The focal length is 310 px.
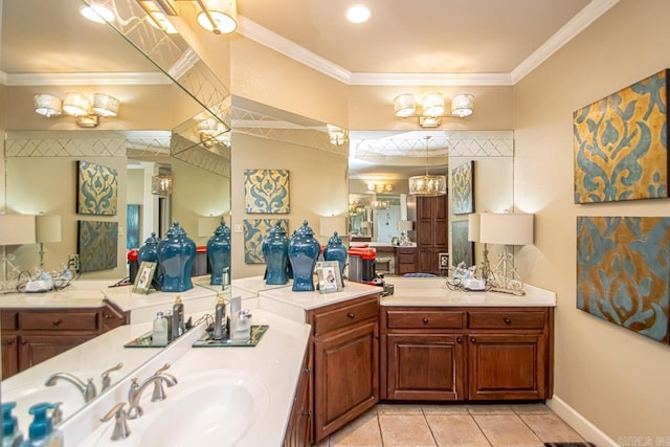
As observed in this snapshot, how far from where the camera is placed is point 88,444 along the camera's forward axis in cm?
80

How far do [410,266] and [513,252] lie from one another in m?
0.90

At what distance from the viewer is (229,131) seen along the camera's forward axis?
6.68 feet

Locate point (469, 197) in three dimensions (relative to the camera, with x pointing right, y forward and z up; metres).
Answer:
(1.25, 2.87, 0.24)

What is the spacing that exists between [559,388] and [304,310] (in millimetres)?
2011

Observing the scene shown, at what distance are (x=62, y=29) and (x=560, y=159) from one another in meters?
2.78

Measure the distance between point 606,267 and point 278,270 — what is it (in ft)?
6.80

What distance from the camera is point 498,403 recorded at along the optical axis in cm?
240

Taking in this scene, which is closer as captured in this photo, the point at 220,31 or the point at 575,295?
the point at 220,31

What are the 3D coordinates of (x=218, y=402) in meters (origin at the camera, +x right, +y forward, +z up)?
(-0.42, 1.11, -0.65)

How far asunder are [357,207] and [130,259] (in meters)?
1.94

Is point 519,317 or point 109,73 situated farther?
point 519,317

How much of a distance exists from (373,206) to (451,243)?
0.82 metres

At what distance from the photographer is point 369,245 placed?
2830 millimetres

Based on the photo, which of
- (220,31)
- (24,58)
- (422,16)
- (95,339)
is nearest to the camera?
(24,58)

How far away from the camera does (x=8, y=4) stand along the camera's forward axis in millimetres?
688

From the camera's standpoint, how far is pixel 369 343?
220 centimetres

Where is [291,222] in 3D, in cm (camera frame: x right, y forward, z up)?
(-35, 246, 1)

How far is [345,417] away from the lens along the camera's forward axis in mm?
2018

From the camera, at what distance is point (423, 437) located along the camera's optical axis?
6.72ft

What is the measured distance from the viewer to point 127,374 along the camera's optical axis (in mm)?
1031

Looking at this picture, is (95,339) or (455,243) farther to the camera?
(455,243)

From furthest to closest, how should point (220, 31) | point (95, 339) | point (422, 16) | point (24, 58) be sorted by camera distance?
point (422, 16) → point (220, 31) → point (95, 339) → point (24, 58)
